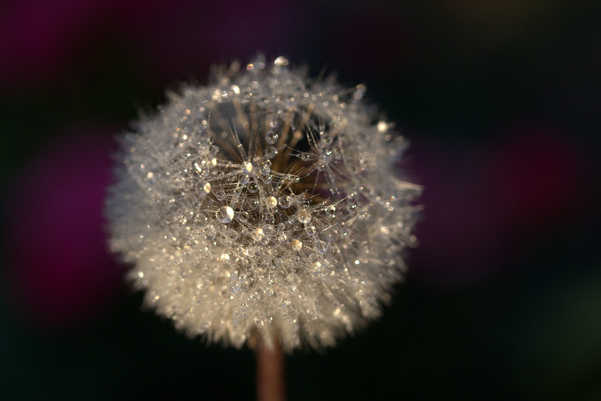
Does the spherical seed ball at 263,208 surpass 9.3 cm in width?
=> No
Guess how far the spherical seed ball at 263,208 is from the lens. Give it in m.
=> 0.079 m
